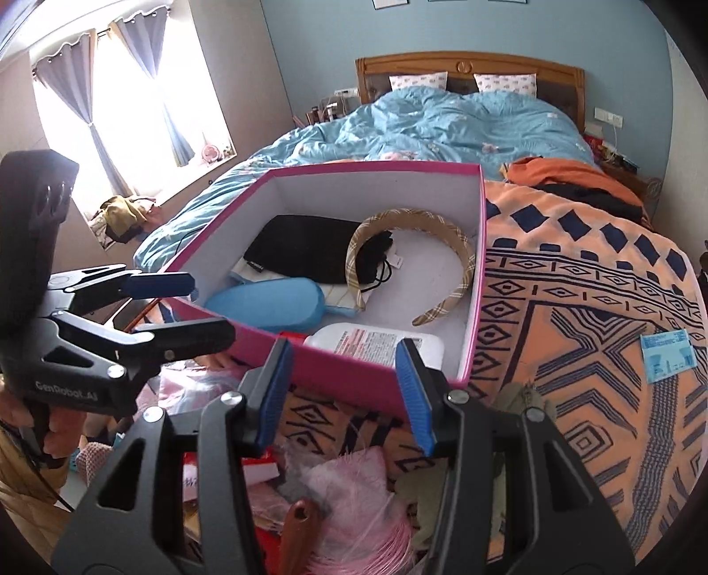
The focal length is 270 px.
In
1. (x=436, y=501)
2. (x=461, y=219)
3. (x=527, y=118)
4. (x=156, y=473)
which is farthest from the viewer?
(x=527, y=118)

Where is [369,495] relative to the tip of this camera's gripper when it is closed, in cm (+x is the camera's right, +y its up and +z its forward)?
(1.7, -11.7, 1.6)

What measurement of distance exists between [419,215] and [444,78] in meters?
1.80

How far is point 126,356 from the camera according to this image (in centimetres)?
8.9

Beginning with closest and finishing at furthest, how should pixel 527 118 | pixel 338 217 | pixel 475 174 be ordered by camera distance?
pixel 475 174 → pixel 338 217 → pixel 527 118

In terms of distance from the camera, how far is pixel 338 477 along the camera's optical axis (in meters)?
0.16

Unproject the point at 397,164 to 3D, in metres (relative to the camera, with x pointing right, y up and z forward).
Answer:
(0.063, 0.130, 0.292)

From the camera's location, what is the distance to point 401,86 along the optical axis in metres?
1.59

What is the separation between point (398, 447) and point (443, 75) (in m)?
2.06

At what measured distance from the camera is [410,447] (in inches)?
6.89

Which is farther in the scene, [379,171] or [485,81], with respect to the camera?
[485,81]

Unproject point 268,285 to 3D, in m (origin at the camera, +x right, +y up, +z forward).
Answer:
(-0.080, -0.009, 0.284)

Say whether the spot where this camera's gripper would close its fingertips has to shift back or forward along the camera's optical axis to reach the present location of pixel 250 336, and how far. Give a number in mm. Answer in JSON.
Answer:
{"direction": "forward", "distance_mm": 50}

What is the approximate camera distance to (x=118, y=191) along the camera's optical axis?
160.8cm

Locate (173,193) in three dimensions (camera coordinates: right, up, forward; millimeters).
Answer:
(-1426, 700, 1885)

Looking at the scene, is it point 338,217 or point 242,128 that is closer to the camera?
point 338,217

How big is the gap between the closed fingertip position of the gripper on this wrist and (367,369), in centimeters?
1.9

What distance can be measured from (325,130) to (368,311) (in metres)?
1.43

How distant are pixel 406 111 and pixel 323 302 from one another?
155.0 centimetres

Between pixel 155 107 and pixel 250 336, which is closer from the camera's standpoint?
pixel 250 336

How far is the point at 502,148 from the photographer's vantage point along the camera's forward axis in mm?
811

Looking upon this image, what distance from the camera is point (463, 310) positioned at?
0.26 metres

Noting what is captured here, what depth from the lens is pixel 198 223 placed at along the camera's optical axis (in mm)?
872

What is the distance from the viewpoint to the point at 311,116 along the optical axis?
216.7cm

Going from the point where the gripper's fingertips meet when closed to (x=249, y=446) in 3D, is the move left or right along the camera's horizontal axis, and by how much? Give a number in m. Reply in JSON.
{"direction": "left", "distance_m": 0.027}

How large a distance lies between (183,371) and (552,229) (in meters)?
0.50

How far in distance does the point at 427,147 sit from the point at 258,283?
788 millimetres
